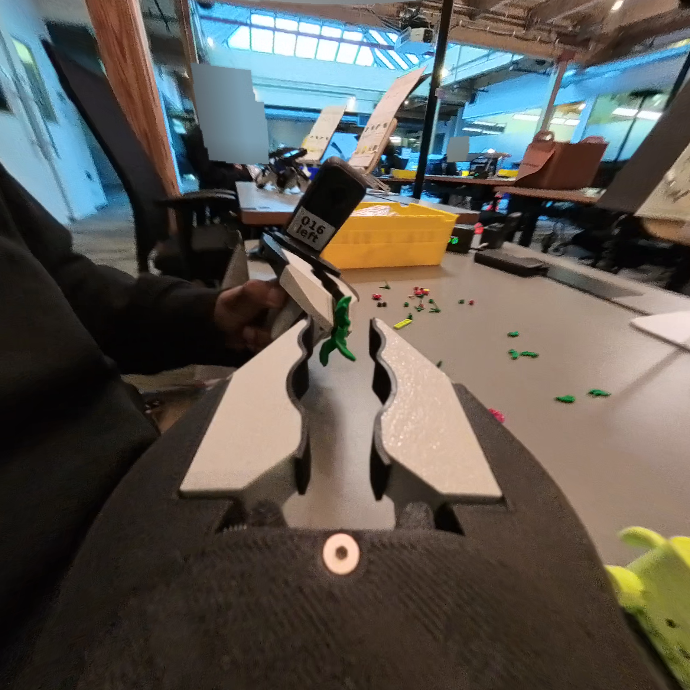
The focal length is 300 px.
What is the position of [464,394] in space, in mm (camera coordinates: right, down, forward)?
(36, 15, 90)

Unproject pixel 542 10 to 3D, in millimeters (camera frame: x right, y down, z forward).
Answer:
(3274, -5569, 5074)

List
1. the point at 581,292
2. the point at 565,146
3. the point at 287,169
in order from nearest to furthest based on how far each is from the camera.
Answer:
the point at 581,292
the point at 287,169
the point at 565,146

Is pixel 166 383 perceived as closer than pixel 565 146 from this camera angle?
Yes

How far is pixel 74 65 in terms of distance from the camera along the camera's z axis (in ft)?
2.843

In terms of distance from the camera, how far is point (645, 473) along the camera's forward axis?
0.220 m

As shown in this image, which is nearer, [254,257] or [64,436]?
[64,436]

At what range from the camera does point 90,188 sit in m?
4.627

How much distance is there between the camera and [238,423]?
0.257 ft

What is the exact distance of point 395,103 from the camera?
1306 mm

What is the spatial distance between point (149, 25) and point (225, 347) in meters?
7.467

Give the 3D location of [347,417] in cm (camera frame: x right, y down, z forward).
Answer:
(0.2, 6.2, 25.4)

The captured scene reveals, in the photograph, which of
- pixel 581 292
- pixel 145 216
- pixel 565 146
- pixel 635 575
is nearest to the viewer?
pixel 635 575

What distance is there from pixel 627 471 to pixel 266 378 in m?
0.277

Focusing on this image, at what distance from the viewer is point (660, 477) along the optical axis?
0.716 feet

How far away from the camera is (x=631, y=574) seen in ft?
0.468

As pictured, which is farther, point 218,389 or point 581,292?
point 581,292

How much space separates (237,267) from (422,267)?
0.512 m

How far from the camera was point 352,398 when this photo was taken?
0.275 meters

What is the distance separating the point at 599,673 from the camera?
0.038m

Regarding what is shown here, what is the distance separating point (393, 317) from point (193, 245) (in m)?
0.979

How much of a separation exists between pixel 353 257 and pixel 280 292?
39.8 centimetres

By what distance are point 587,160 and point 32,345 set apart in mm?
2818
